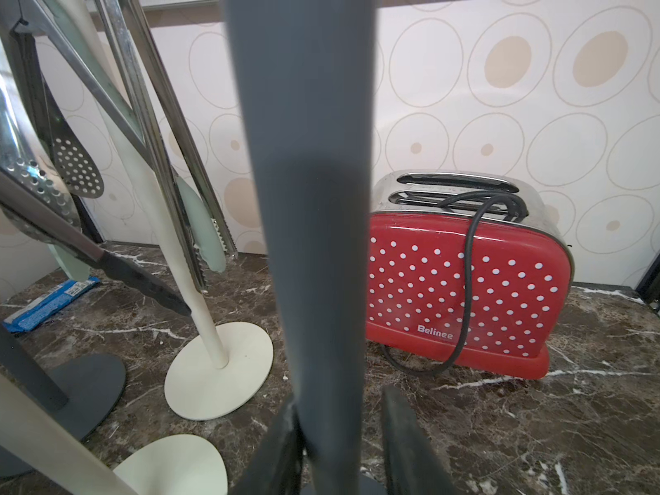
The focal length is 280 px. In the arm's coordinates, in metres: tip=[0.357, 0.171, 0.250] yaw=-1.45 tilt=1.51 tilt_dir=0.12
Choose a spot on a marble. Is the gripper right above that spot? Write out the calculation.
Marble: at (628, 420)
Where the gripper would land: below the image
Offset right in the image: about 0.308 m
Offset up in the image: about 0.122 m
Image right, in the arm's axes = (cos(yaw), sin(yaw)) = (cos(-1.45), sin(-1.45)) = (0.121, -0.993)
Image up, in the arm's axes = (-sin(yaw), cos(yaw)) = (0.993, 0.121)
Move = offset right * image right + offset up * image up = 0.308 * (0.121, -0.993) + 0.122 * (0.993, 0.121) = (0.158, -0.291) m
Goal = tip + move = (0.357, 0.171) + (0.158, -0.291) = (0.515, -0.120) m
Length of the move = sqrt(0.158^2 + (-0.291)^2) = 0.331 m
Lined up (within 0.02 m)? 0.331 >= 0.02, so no
